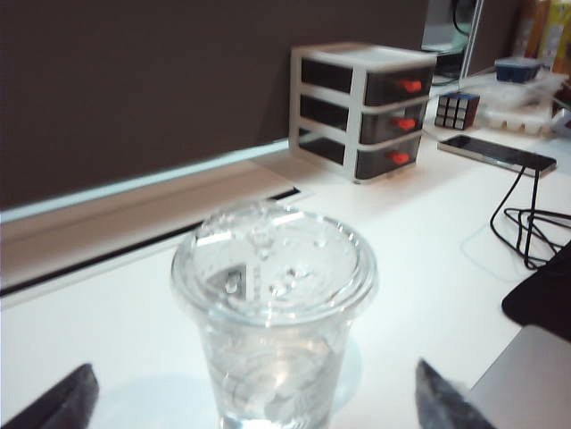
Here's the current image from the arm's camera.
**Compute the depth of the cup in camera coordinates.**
175mm, roughly.

